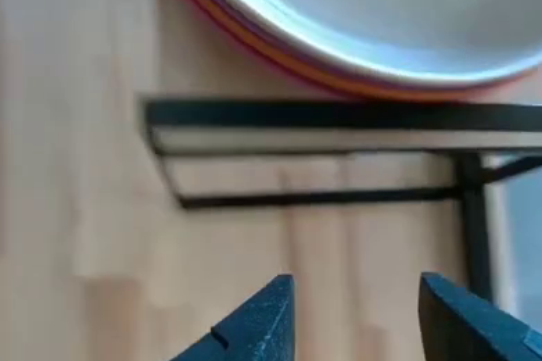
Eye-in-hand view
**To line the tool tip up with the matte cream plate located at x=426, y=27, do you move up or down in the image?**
Up

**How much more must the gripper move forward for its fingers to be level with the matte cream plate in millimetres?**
87 mm

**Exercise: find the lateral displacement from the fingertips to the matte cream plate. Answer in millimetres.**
29 mm to the right

